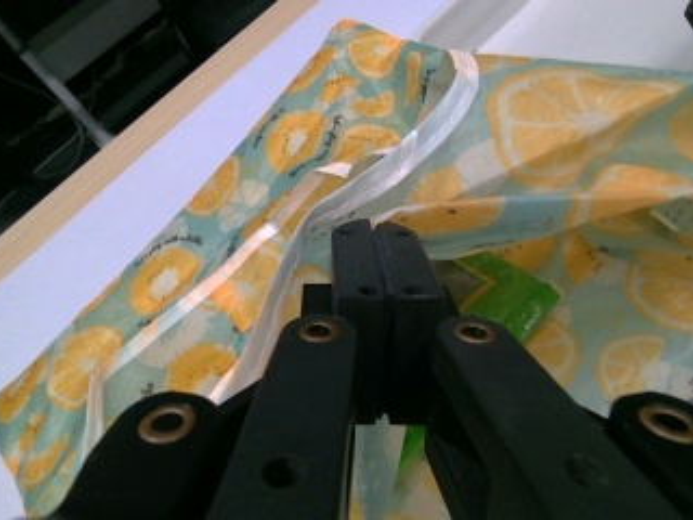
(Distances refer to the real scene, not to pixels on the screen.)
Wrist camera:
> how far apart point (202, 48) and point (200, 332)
38 in
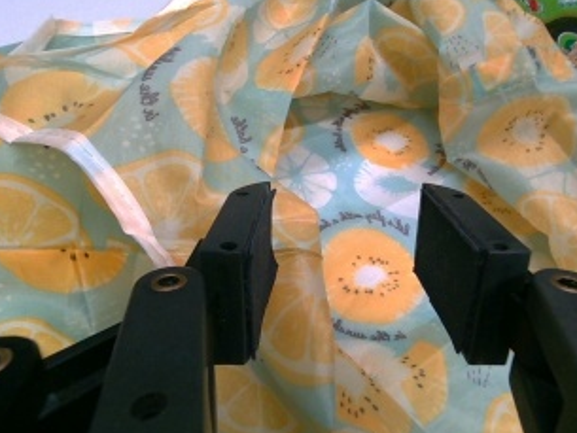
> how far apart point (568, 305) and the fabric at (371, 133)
7 in
